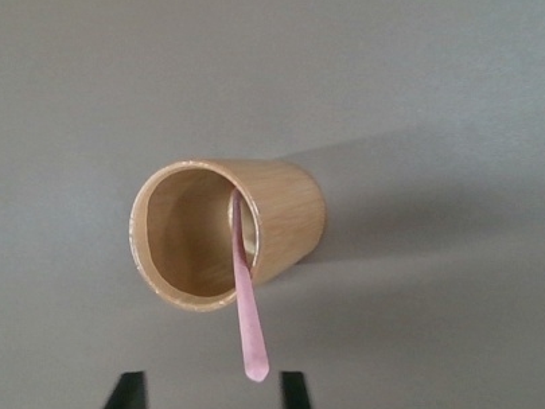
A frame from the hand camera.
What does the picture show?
A light brown, wood-look cup with a pink stick-like utensil in it stands on a plain grey surface, with two dark gripper tips at the bottom edge.
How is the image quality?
Slightly soft, with muted lighting
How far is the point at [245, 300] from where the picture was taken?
23.1 centimetres.
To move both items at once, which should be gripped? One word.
Cup
